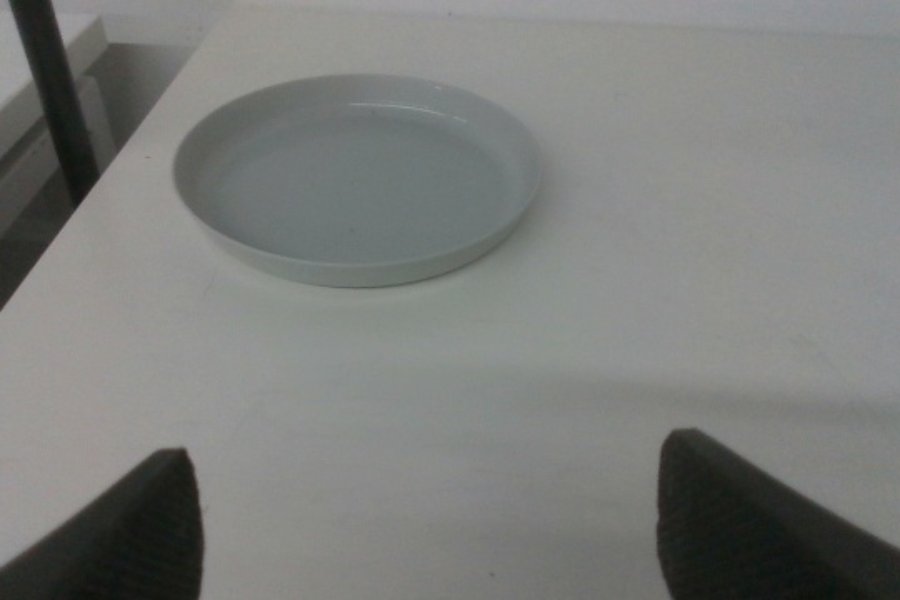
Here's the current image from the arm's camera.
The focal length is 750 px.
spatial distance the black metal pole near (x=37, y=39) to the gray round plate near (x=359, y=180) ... 16.9 cm
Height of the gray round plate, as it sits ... 1.8 cm
